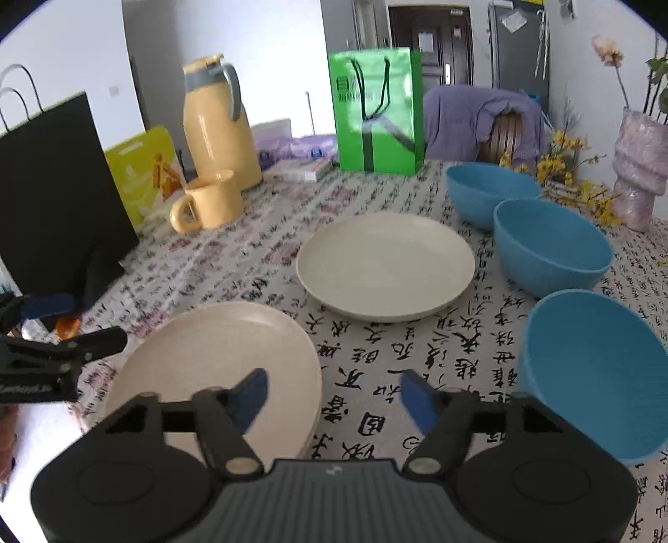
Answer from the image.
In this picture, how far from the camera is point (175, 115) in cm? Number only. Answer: 305.9
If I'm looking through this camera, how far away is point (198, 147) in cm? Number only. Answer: 53.7
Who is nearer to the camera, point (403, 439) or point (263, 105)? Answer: point (403, 439)
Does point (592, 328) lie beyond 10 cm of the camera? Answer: Yes.
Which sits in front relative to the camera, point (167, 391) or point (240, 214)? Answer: point (167, 391)
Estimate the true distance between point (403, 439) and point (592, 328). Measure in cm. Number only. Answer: 18.2
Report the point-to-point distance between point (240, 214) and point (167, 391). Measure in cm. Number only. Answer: 35.8
